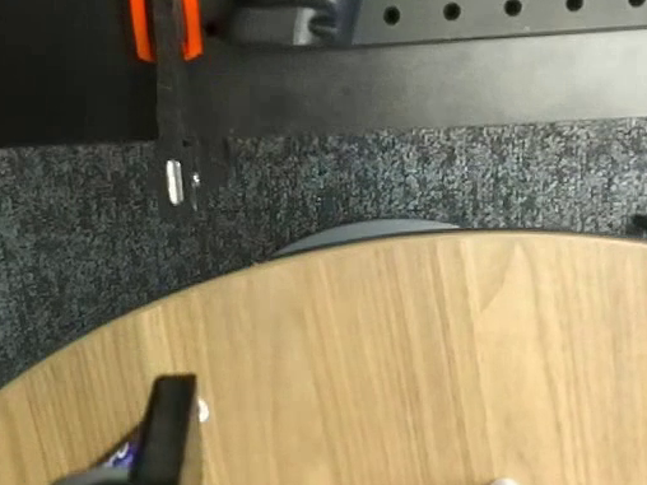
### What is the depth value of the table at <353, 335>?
50.2 centimeters

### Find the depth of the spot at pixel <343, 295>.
49.8 centimeters

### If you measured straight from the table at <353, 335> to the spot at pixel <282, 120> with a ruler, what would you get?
12.9 centimeters

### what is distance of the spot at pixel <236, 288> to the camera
49.6 centimeters

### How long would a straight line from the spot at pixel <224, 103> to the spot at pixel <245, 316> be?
12.2 centimeters

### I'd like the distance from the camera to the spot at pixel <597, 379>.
50.8 centimeters

